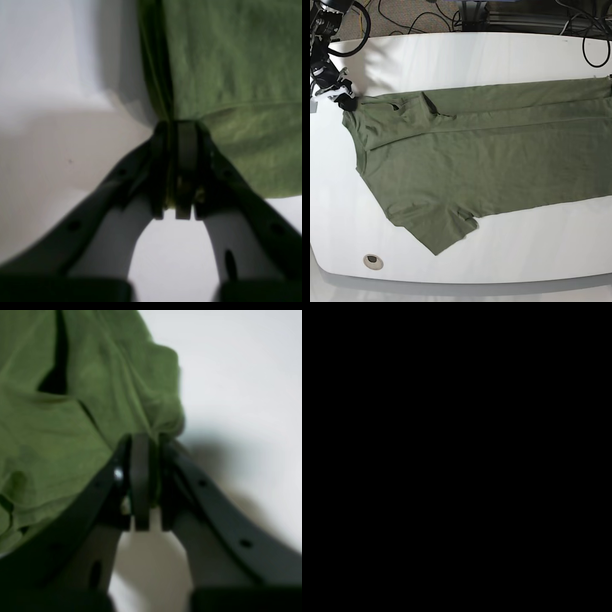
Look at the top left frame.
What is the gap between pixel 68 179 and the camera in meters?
0.125

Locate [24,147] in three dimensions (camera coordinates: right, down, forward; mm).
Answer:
(-62, -2, 121)

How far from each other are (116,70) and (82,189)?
0.215 ft

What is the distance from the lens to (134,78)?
0.397ft

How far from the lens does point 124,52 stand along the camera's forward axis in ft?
0.393

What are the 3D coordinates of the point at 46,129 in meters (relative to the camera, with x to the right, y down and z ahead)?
(-0.051, -0.011, 0.120)

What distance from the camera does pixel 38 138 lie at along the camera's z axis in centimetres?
12.1

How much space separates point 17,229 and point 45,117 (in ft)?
0.197

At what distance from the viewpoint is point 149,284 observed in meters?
0.140

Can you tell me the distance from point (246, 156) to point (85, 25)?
0.365 ft

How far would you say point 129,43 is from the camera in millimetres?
119

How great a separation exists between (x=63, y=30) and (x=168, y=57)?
0.052 meters

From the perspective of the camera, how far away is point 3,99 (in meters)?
0.116

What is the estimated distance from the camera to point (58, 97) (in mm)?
119

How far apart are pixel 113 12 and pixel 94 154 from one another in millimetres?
72

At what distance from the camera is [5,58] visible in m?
0.114

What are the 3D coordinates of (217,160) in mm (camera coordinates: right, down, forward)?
(27, 4, 89)

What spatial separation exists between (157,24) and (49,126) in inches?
2.91
